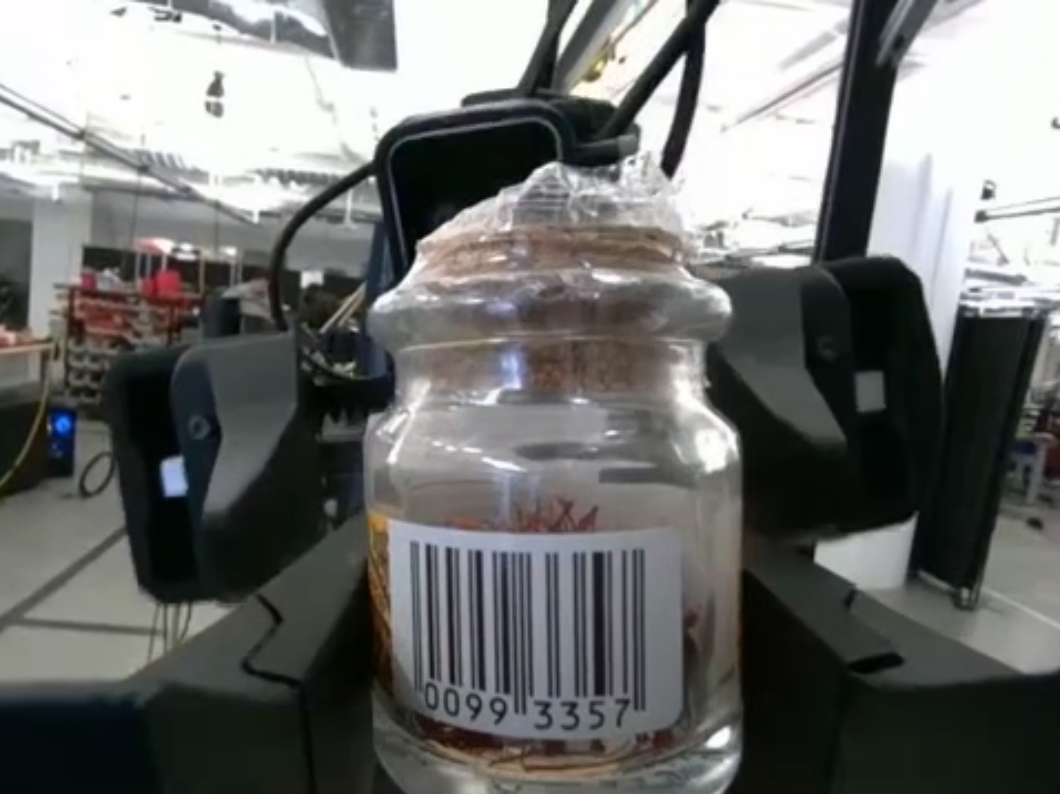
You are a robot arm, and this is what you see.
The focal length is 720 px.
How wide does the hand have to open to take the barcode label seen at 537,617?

Somewhere near 2.0 centimeters.

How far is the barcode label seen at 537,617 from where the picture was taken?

About 6.9 centimeters from the camera.

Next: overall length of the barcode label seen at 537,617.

I'd put the barcode label seen at 537,617 at 2.9 centimeters.

